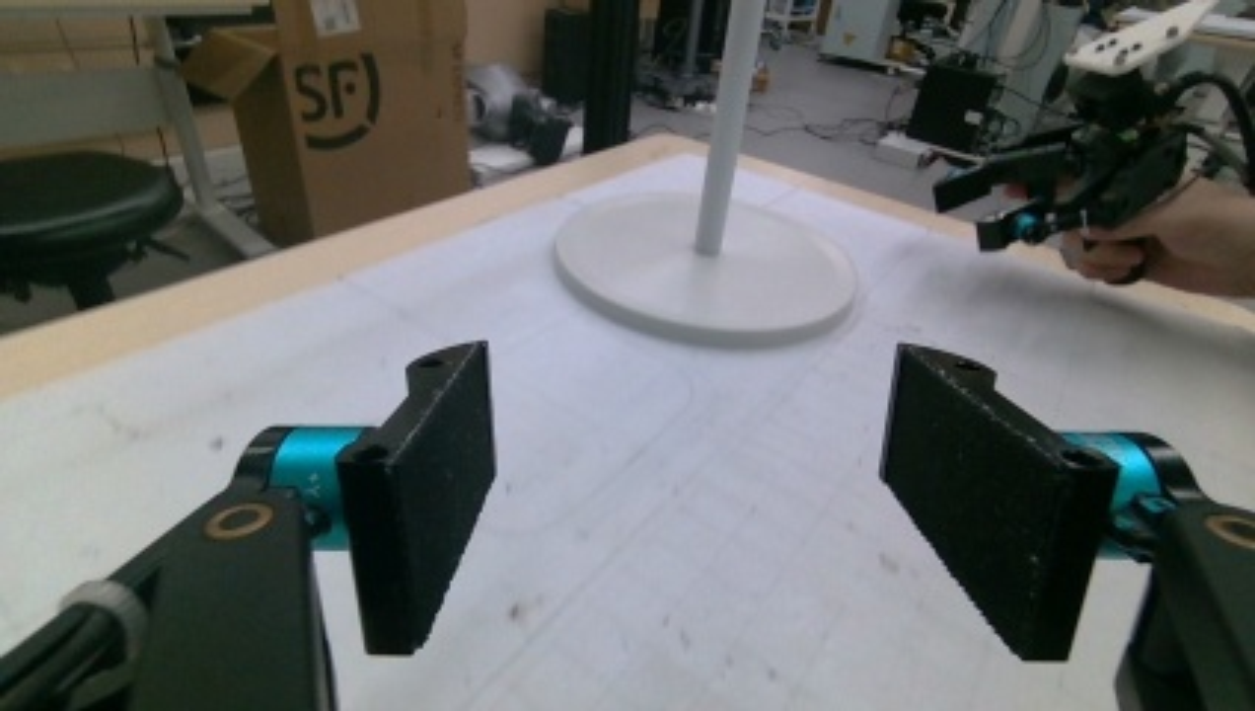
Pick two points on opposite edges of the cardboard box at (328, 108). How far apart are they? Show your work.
Physical span ≈ 58.2 cm
Endpoints: (240, 137), (461, 67)
Apparent span = √((461 − 240)² + (137 − 67)²) = 232 px
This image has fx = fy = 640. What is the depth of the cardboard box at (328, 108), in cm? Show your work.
Depth = focal length × physical span / apparent span = 640 × 58.2 / 232 = 160.6 cm
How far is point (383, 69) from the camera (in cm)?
156.3
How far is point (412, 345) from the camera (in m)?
0.344
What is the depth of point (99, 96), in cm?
149.9
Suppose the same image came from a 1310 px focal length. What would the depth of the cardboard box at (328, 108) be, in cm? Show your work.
Depth = focal length × physical span / apparent span = 1310 × 58.2 / 232 = 328.6 cm
